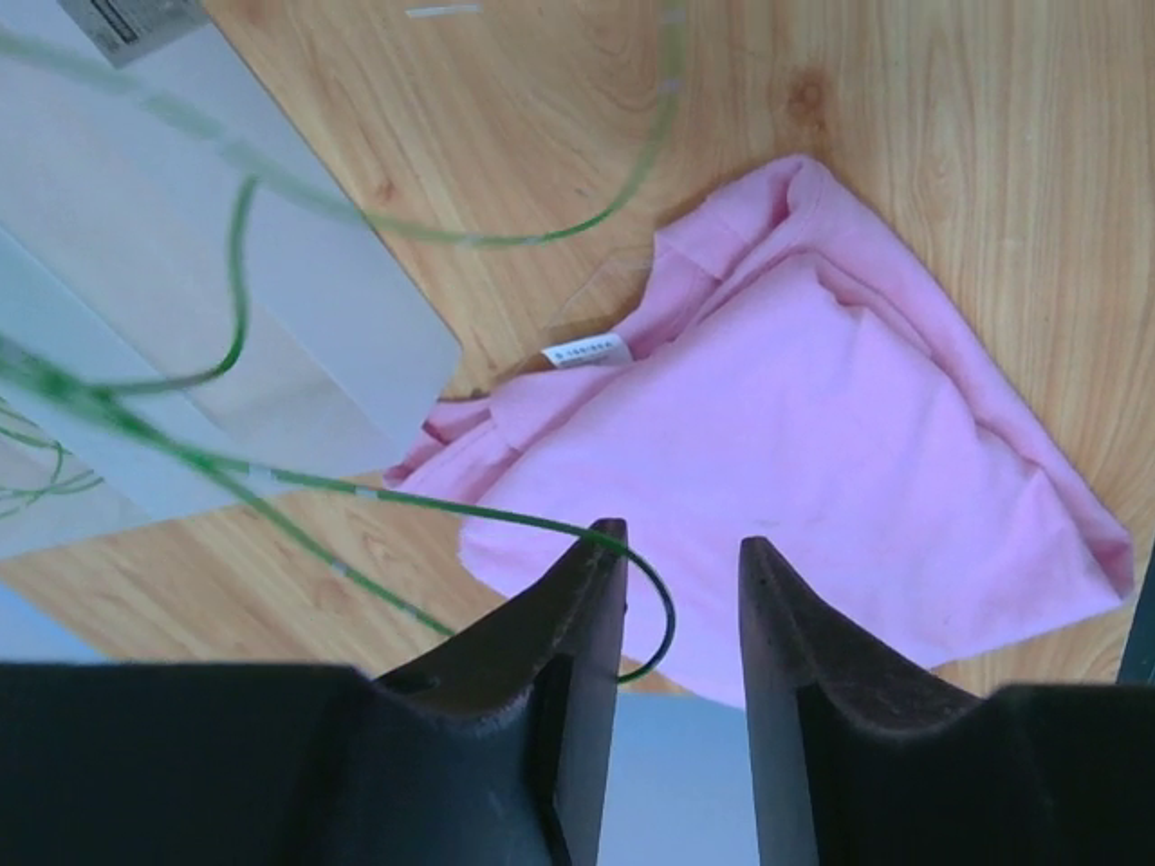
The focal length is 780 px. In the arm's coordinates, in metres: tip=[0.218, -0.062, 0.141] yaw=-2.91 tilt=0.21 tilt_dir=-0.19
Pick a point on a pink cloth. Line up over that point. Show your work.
Pink cloth: at (809, 433)
Spot straight below the gripper: (763, 238)
Error right in the picture ≈ 0.022 m
Error up in the picture ≈ -0.072 m
Picture right, in the arm's axes = (cos(yaw), sin(yaw)) = (cos(-2.91), sin(-2.91)) = (-0.973, -0.230)
Picture up, in the arm's axes = (-sin(yaw), cos(yaw)) = (0.230, -0.973)
Move = error right * picture right + error up * picture up = 0.022 * (-0.973, -0.230) + (-0.072) * (0.230, -0.973) = (-0.038, 0.065) m
New position = tip + move = (0.218, -0.062) + (-0.038, 0.065) = (0.180, 0.003) m
Distance to move = sqrt((-0.038)^2 + 0.065^2) = 0.075 m
Lined up already (within 0.02 m)? 0.075 >= 0.02, so no
